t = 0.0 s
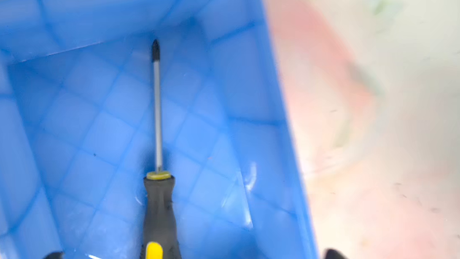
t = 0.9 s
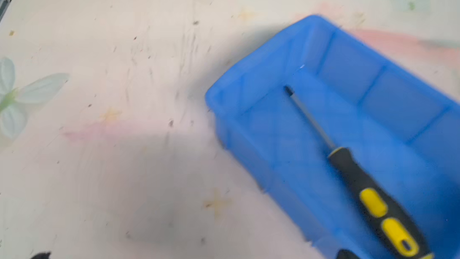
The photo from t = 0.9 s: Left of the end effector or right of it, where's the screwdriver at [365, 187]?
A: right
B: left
A

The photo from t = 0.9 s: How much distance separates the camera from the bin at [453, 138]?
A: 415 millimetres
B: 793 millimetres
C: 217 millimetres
C

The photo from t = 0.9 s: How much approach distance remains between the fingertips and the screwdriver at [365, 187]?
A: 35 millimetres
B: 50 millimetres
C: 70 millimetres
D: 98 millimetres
D

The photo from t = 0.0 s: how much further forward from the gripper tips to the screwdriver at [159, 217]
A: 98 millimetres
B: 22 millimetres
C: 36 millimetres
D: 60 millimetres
D

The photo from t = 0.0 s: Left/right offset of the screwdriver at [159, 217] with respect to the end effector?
19 millimetres left

